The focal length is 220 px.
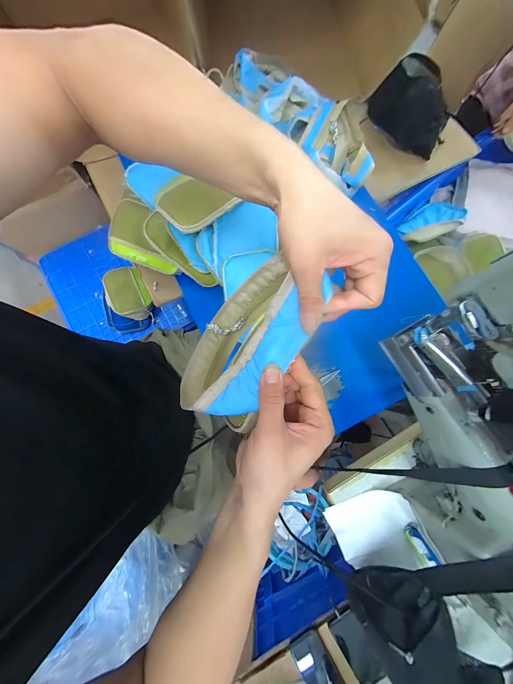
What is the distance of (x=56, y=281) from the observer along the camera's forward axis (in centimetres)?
87.7

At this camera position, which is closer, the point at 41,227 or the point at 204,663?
the point at 204,663

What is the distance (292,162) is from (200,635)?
40.6cm

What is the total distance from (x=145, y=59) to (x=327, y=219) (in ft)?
0.634

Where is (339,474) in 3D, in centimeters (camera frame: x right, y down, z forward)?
(15.3, 24.4, 41.1)

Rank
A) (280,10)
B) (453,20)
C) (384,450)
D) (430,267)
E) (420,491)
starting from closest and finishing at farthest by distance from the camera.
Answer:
1. (420,491)
2. (384,450)
3. (430,267)
4. (280,10)
5. (453,20)

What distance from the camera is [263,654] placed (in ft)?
1.880

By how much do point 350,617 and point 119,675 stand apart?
2.761ft

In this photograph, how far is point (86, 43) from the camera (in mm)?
184

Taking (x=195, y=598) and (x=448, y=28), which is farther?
(x=448, y=28)

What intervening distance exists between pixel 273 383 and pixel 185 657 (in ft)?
0.826

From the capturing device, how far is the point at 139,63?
0.582 feet

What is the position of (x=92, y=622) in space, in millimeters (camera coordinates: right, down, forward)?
(-493, 842, 669)

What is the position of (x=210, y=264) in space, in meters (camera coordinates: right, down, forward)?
(-0.101, -0.169, 0.486)

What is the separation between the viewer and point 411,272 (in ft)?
1.925

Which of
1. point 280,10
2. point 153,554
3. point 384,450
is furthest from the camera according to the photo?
point 280,10

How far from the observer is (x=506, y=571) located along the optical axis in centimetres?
23.1

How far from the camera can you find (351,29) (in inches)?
28.29

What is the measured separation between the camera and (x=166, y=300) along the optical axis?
561mm

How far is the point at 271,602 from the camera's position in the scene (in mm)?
725

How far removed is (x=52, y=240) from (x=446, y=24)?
2599mm

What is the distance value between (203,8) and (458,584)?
66.61 inches
